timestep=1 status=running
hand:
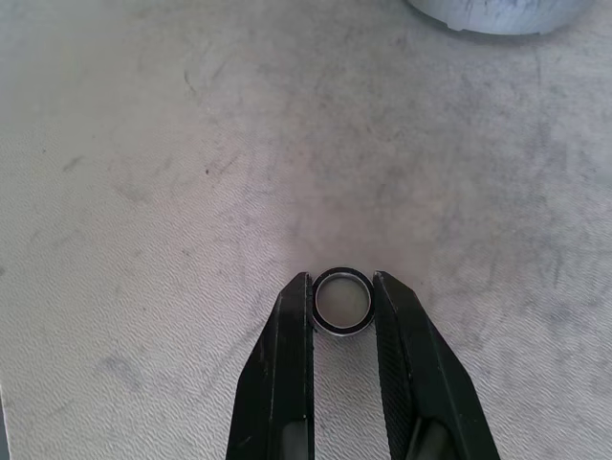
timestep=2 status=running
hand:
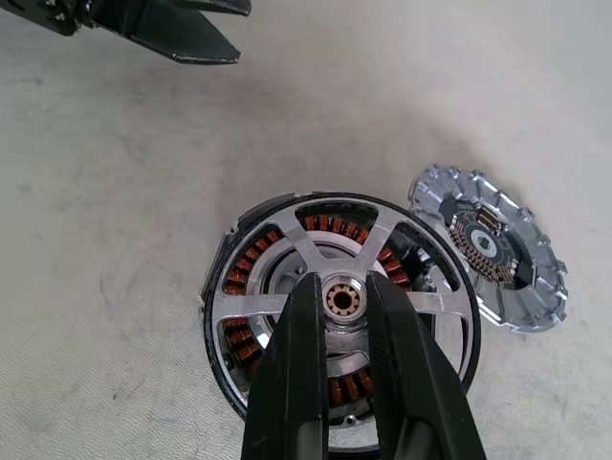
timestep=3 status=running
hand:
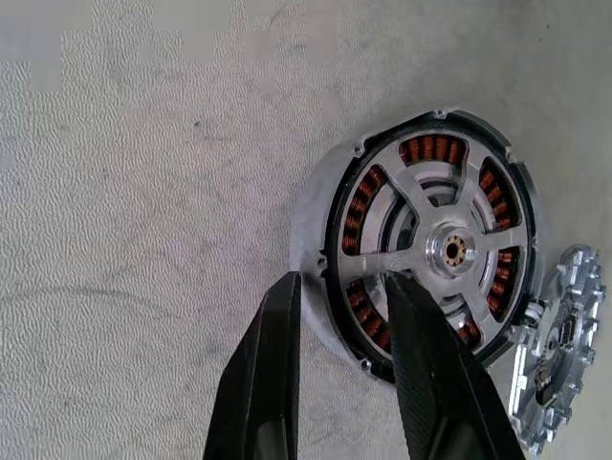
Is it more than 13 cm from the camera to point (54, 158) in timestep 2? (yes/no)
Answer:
yes
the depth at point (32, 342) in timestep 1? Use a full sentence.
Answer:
From where the picture was taken, point (32, 342) in timestep 1 is about 10.9 cm away.
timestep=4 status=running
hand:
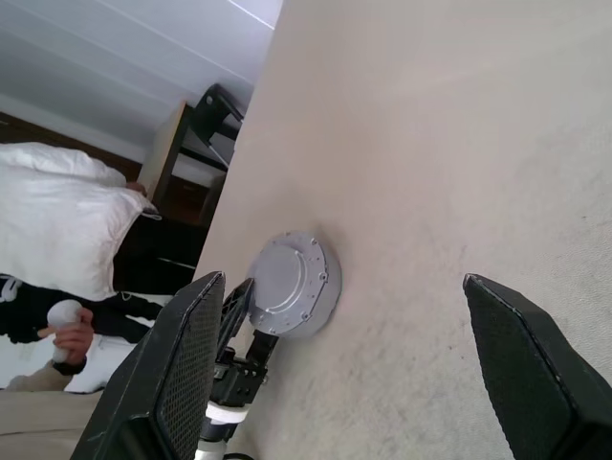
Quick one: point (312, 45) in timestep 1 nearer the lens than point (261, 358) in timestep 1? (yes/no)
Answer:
no
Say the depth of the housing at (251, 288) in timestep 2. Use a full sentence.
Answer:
The housing at (251, 288) in timestep 2 sits 11.2 cm from the camera.
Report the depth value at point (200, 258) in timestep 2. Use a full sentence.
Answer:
The camera's distance to point (200, 258) in timestep 2 comes out to 16.6 cm.
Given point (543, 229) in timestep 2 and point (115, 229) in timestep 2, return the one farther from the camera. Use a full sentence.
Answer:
Of point (543, 229) in timestep 2 and point (115, 229) in timestep 2, the more remote from the camera is point (543, 229) in timestep 2.
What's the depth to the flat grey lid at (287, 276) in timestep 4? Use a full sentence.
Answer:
The camera's distance to the flat grey lid at (287, 276) in timestep 4 comes out to 29.4 cm.
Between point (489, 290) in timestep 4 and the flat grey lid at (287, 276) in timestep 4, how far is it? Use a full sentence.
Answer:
Between the flat grey lid at (287, 276) in timestep 4 and point (489, 290) in timestep 4, the distance is 21.2 cm.
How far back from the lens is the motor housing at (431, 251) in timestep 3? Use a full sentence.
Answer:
The motor housing at (431, 251) in timestep 3 has a depth from the camera of 11.6 cm.
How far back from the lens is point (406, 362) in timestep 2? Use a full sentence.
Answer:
The distance between the lens and point (406, 362) in timestep 2 is 6.8 cm.
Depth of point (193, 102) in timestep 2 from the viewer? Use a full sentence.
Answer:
Seen from the camera, point (193, 102) in timestep 2 lies at a depth of 21.0 cm.
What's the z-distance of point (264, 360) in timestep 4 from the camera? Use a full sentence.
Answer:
From the lens, point (264, 360) in timestep 4 is about 31.8 cm away.
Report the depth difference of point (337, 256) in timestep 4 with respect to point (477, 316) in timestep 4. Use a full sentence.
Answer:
The depth of point (337, 256) in timestep 4 exceeds that of point (477, 316) in timestep 4 by 21.5 cm.
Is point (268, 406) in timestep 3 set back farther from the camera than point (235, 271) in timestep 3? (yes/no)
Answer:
no
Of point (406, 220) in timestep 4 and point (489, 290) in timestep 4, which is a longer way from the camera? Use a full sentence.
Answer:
As for point (406, 220) in timestep 4 and point (489, 290) in timestep 4, the farther away is point (406, 220) in timestep 4.
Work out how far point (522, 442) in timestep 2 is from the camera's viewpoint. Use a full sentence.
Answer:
Relative to the camera, point (522, 442) in timestep 2 sits at a depth of 15.3 cm.
